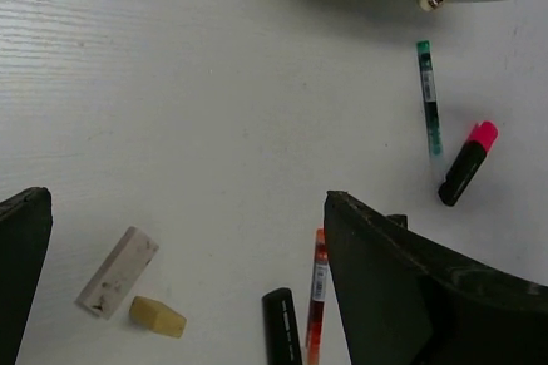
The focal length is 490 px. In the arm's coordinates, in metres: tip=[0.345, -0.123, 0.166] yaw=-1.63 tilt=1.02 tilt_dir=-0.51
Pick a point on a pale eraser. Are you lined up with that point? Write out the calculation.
Pale eraser: at (124, 265)
Spot straight below the gripper: (34, 173)
Offset right in the picture ~ 0.053 m
Offset up in the picture ~ -0.057 m
Picture right, in the arm's axes = (cos(yaw), sin(yaw)) = (cos(-1.63), sin(-1.63)) = (-0.059, -0.998)
Picture up, in the arm's axes = (-sin(yaw), cos(yaw)) = (0.998, -0.059)
Move = offset right * picture right + offset up * picture up = 0.053 * (-0.059, -0.998) + (-0.057) * (0.998, -0.059) = (-0.060, -0.050) m
Goal = tip + move = (0.345, -0.123) + (-0.060, -0.050) = (0.285, -0.173) m
Distance to move = sqrt((-0.060)**2 + (-0.050)**2) = 0.078 m
Lined up (within 0.02 m)? 0.078 >= 0.02, so no
